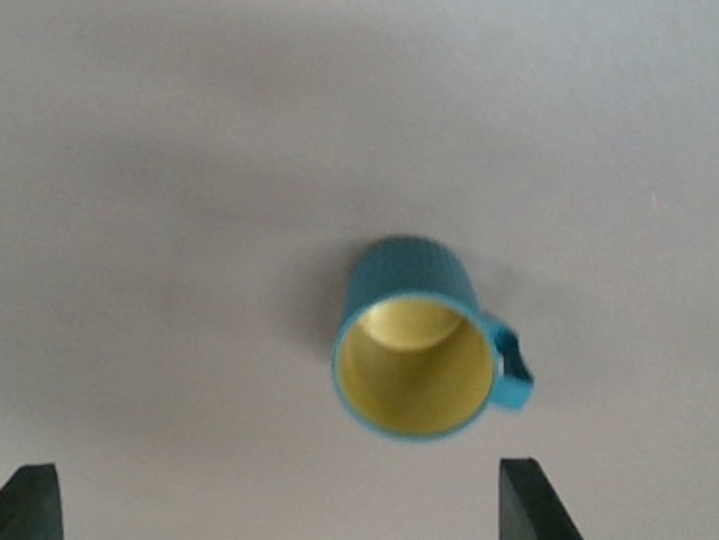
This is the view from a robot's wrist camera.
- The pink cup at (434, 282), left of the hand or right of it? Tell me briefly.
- I don't see any pink cup in this image.
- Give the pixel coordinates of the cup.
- (420, 364)
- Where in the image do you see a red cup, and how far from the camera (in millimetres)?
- I can't tell, because I don't see any red cup.
